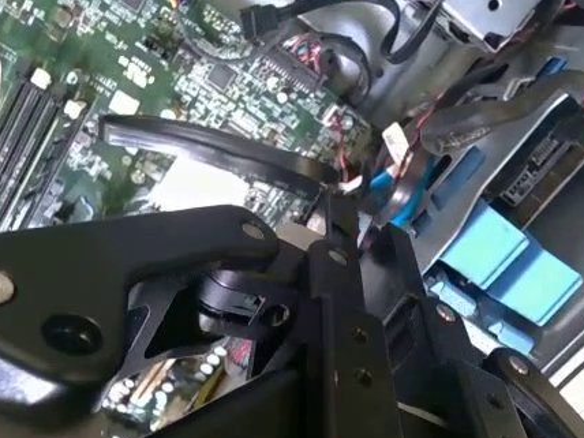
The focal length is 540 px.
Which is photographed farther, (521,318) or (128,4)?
(128,4)

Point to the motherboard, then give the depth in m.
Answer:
(154, 71), 0.310 m

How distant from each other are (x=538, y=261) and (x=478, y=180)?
1.51 inches

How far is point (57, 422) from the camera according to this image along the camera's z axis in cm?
6.6

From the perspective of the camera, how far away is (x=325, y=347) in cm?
8.5

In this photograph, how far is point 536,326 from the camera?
0.21 metres

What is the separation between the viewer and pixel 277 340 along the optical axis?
0.11m

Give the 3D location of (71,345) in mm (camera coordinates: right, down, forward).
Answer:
(-28, 16, 69)

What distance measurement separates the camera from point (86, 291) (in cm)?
7.5

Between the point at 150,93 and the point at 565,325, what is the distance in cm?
24.5

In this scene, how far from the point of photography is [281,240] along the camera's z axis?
119 mm

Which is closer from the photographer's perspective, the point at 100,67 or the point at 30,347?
the point at 30,347

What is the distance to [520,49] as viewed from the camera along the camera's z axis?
22.8 centimetres

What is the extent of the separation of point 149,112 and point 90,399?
0.27 m

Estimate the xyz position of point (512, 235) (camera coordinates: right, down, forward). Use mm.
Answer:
(81, 6, 192)

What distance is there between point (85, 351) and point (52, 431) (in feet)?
0.03

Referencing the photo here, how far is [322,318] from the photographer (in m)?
0.09

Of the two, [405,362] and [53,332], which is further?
[405,362]
